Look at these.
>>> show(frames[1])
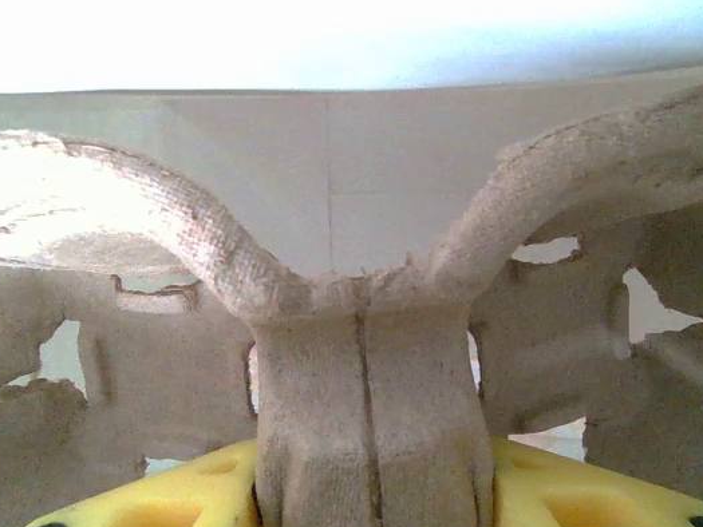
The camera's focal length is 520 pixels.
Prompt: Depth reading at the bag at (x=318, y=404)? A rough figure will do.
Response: Maybe 7 cm.

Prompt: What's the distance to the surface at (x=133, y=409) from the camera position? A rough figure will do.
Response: 12 cm.

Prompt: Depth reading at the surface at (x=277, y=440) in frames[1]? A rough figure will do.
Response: 7 cm.

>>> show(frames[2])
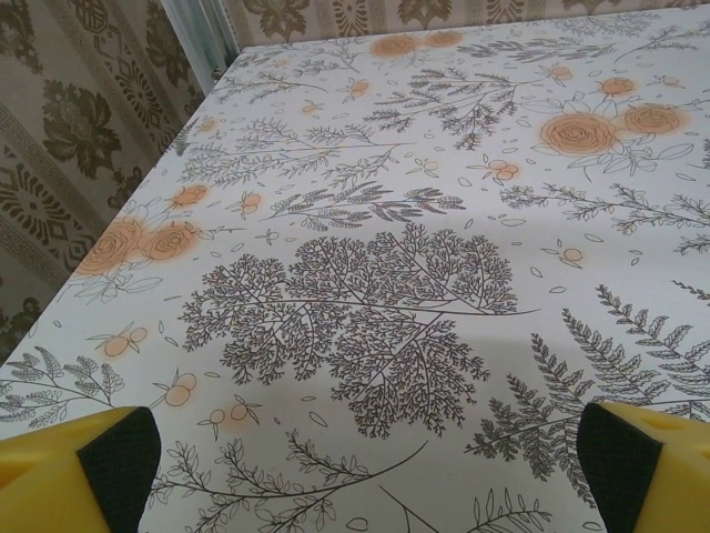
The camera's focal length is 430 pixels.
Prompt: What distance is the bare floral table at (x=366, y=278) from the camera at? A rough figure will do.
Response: About 21 cm from the camera.

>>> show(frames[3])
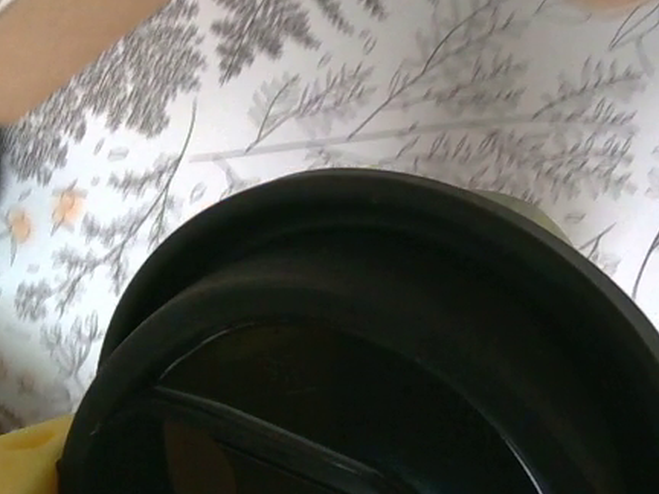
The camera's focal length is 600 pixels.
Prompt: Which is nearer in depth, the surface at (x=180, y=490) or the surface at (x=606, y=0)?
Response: The surface at (x=180, y=490), by the look of it.

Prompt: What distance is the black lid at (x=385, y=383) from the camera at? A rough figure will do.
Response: It's roughly 7 cm from the lens.

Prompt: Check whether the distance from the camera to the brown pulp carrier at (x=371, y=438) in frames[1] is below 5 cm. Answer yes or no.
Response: no

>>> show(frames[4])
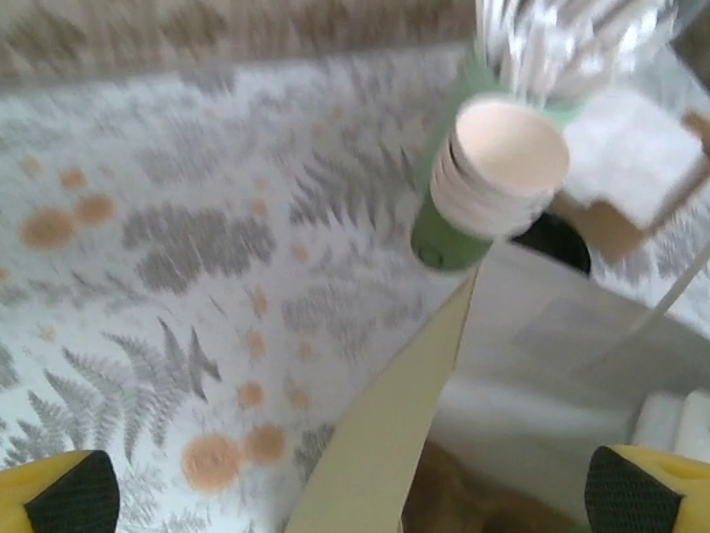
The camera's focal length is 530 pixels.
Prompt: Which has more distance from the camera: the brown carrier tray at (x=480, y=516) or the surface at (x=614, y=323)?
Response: I think the brown carrier tray at (x=480, y=516).

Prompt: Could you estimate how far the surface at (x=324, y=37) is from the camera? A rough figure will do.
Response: Depth: 63 cm.

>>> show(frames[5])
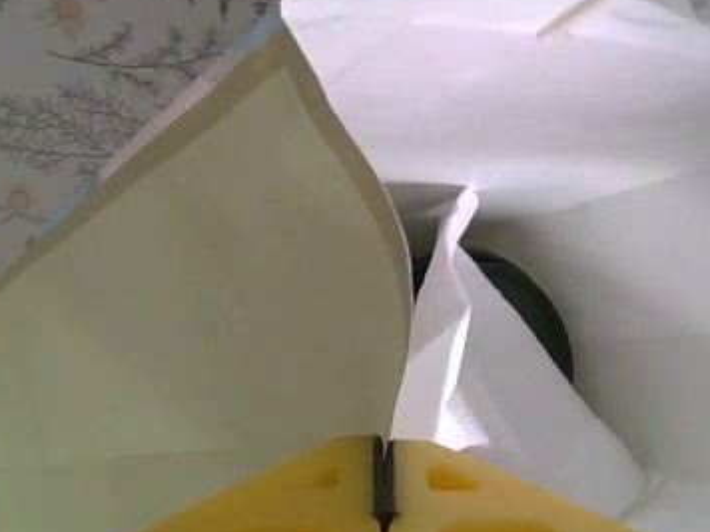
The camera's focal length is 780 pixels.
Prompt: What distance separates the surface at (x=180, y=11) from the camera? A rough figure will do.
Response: The surface at (x=180, y=11) sits about 38 cm away.

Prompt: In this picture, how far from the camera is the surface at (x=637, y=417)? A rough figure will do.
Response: It's roughly 29 cm from the lens.

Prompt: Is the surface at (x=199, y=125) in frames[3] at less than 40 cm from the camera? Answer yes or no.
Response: yes

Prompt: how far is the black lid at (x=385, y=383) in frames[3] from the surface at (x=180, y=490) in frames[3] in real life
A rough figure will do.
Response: About 4 cm, straight-line.

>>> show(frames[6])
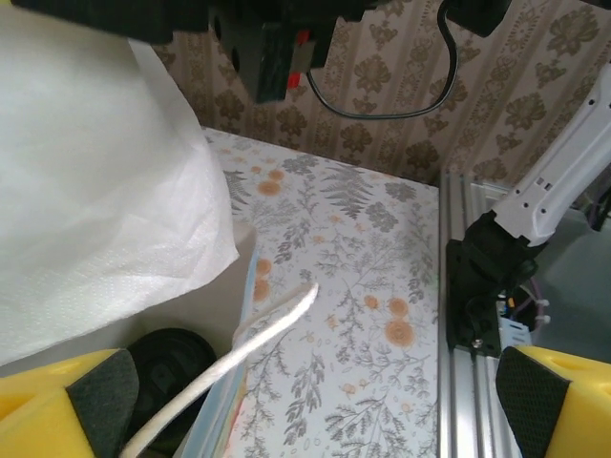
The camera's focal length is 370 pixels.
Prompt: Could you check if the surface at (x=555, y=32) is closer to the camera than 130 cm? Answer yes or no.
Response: yes

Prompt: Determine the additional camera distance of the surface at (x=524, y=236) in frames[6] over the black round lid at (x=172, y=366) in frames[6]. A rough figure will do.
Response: 12 cm farther.

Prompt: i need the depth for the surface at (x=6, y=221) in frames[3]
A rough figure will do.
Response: Its depth is about 27 cm.

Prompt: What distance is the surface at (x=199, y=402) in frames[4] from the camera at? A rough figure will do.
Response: Depth: 40 cm.

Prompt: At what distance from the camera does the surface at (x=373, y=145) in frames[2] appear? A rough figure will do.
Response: Somewhere near 27 cm.

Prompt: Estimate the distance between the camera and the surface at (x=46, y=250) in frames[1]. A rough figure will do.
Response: I'd say 9 cm.

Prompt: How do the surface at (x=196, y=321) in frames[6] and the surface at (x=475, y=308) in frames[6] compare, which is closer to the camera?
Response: the surface at (x=196, y=321) in frames[6]

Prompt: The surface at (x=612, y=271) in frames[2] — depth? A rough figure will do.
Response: Approximately 18 cm.

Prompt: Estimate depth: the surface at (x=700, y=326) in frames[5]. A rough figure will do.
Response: 26 cm or so.

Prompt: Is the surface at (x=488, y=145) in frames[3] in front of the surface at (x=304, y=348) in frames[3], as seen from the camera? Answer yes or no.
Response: no

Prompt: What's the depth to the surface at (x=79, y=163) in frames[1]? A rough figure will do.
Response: About 7 cm.

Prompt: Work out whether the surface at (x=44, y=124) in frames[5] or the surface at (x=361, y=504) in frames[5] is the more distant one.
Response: My answer is the surface at (x=44, y=124) in frames[5].

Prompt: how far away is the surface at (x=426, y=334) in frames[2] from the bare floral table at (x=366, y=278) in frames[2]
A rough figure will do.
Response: I get 4 cm.

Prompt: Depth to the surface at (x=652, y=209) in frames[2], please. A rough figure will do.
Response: The depth is 20 cm.

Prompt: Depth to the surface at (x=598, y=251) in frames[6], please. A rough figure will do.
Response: 66 cm or so.

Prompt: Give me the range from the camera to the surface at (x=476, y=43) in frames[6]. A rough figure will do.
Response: 61 cm, roughly.

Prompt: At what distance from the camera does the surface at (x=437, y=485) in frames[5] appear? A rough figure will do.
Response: 8 cm.

